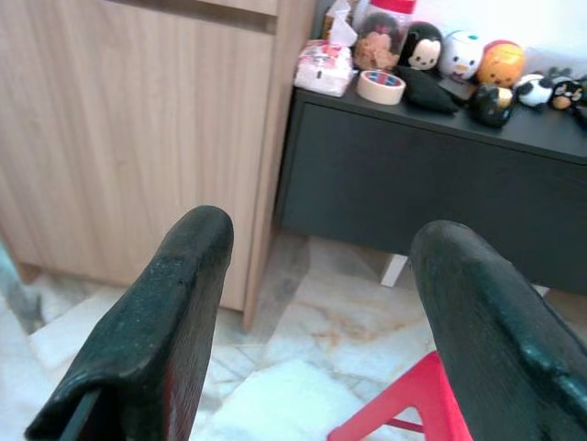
From the viewpoint of this photo, the surface at <74, 190> is 69.0 centimeters away.
Looking at the surface at <167, 260> and the surface at <241, 388>, the camera sits closer to the surface at <167, 260>.
The surface at <233, 88> sits 52.3 centimeters from the camera.
A string stretched from the surface at <241, 388> to the surface at <74, 190> would measure 53.2 centimeters.
The range from the camera to the surface at <492, 90> is 72.1 centimeters.
The camera depth at the surface at <447, 26> is 94.8 centimeters.
